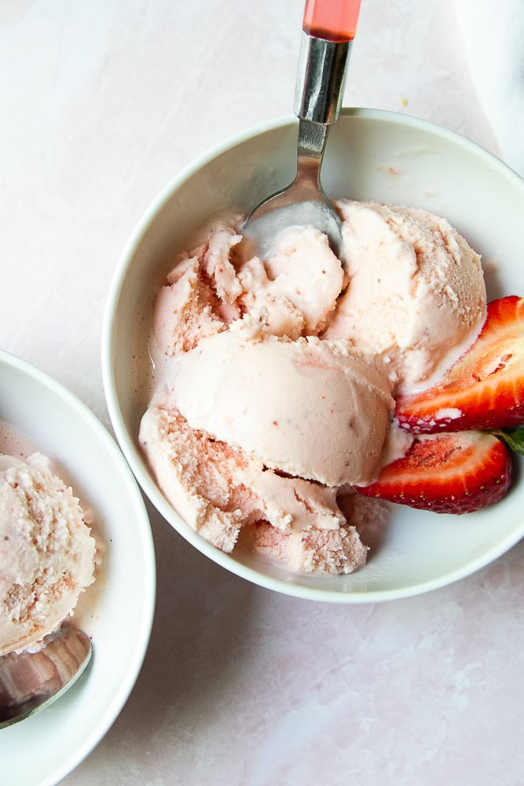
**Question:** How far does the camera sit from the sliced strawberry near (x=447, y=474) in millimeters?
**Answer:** ~309mm

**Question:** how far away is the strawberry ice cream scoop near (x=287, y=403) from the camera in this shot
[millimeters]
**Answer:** ~291mm

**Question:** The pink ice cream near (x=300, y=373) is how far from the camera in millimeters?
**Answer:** ~294mm

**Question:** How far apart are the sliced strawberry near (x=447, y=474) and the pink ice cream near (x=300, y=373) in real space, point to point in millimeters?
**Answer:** ~53mm

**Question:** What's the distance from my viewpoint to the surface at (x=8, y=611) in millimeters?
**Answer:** ~305mm

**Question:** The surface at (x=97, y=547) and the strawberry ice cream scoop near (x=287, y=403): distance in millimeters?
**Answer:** ~76mm

